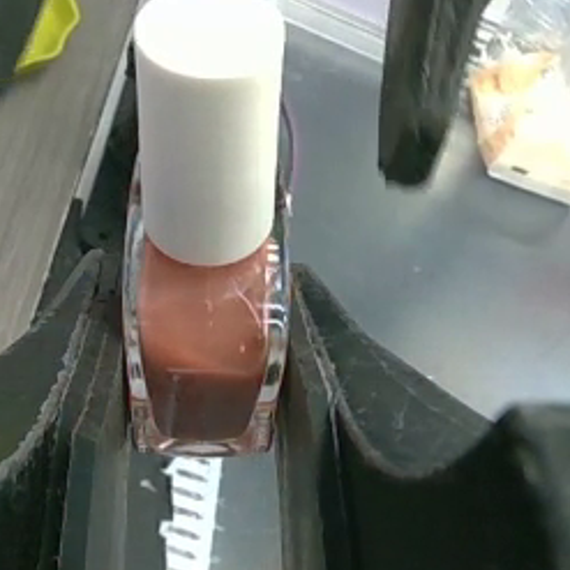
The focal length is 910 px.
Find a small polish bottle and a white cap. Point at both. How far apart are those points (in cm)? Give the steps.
Small polish bottle: at (206, 273), depth ≈ 10.6 cm
White cap: at (206, 38), depth ≈ 8.5 cm
Difference in the image plane ≈ 2.5 cm
Depth difference = 10.6 - 8.5 = 2.1 cm
Total distance = sqrt(difference in the image plane^2 + depth difference^2) = sqrt(2.5^2 + 2.1^2) = 3.3 cm
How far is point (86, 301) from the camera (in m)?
0.121
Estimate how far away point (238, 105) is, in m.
0.085
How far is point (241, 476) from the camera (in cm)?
52.4
